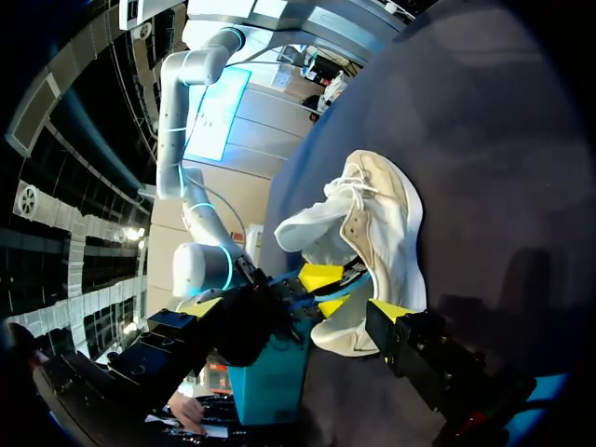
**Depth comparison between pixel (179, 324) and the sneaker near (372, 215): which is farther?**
the sneaker near (372, 215)

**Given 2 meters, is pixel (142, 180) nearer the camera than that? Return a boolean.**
false

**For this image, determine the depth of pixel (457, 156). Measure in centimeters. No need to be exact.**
16 centimeters

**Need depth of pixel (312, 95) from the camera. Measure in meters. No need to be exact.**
2.57 meters

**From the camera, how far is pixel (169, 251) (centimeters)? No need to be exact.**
196 centimeters

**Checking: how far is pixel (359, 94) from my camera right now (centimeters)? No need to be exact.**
39 centimeters

